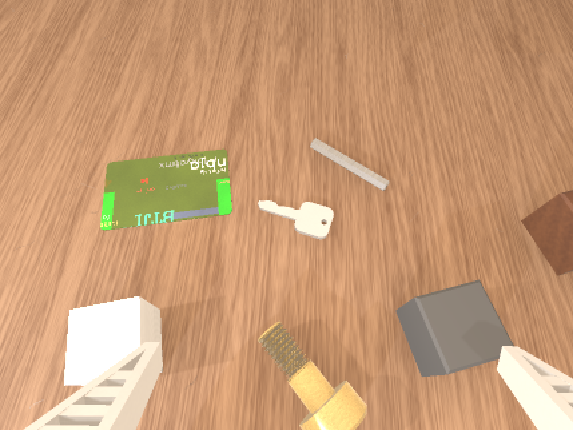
1. Given the card seen at column 166, row 190 and the block seen at column 453, row 329, return the one farther from the camera. Answer in a sentence.
I'd go with the card.
2. Given the key seen at column 303, row 217 and the bolt seen at column 315, row 393, return the one farther from the camera. Answer in a sentence.
I'd go with the key.
3. Given the point at column 68, row 289 and the point at column 297, row 355, return the one farther from the camera. Answer in a sentence.
I'd go with the point at column 68, row 289.
4. Given the point at column 354, row 142 and the point at column 118, row 318, return the one farther from the camera. Answer in a sentence.
I'd go with the point at column 354, row 142.
5. Given the point at column 227, row 261 and the point at column 2, row 68, return the one farther from the camera. Answer in a sentence.
I'd go with the point at column 2, row 68.
6. So how far away from us is the point at column 261, row 211 in this picture? Tell me briefly.
Somewhere near 0.234 m.
